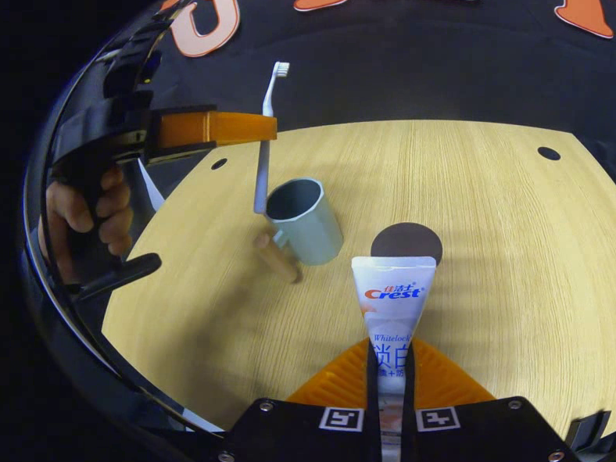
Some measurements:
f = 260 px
| the flat dark round coaster at 406,242 depth | 307 millimetres |
| distant one of the spot at pixel 553,390, the spot at pixel 357,116 | The spot at pixel 357,116 |
| the round-edged light wooden table at 549,277 depth | 187 millimetres |
| distance from camera to the wooden handle at 277,259 | 300 millimetres |
| the round-edged light wooden table at 549,277 distance from the flat dark round coaster at 406,242 | 196 millimetres |
| camera-to-spot at pixel 479,283 distance | 230 millimetres |
| viewer distance to the spot at pixel 208,216 | 550 millimetres |
